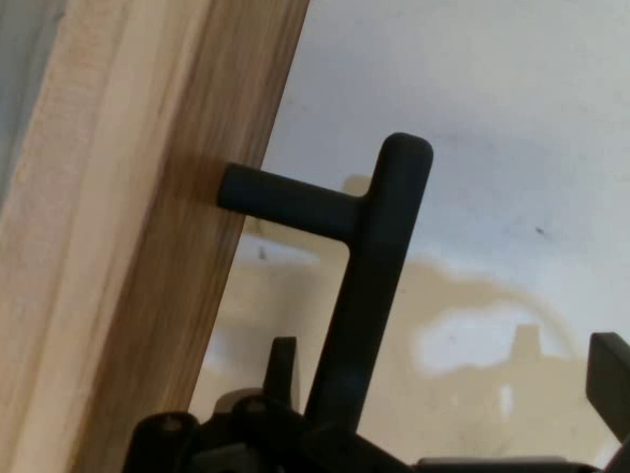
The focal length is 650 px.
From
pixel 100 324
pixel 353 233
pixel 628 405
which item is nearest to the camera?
pixel 100 324

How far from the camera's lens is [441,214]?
0.248 meters

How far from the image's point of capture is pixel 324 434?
0.361ft

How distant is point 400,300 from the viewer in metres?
0.247

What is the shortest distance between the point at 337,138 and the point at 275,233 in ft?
0.145

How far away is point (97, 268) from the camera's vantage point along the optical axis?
12.2 centimetres

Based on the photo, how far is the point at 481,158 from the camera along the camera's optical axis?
0.819 feet

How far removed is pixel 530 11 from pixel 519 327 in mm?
122

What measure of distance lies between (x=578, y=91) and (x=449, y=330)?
10.4cm

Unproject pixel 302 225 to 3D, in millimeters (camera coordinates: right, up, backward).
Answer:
(-3, 3, -175)

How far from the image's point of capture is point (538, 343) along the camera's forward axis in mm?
242

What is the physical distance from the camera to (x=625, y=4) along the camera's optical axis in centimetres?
25.2

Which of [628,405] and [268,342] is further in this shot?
[268,342]

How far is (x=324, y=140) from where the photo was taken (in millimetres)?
253

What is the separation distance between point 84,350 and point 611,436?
198 mm

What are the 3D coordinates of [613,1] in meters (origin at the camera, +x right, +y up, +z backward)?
(0.115, 0.091, -0.252)

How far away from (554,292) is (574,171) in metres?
0.047

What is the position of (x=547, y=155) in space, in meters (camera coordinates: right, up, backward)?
(0.089, 0.031, -0.248)

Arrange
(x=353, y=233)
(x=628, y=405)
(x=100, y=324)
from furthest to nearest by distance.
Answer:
(x=353, y=233)
(x=628, y=405)
(x=100, y=324)

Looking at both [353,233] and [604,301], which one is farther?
[604,301]

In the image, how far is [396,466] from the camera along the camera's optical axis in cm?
10.1

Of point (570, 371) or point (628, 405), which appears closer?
point (628, 405)

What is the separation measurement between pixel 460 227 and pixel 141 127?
0.505ft
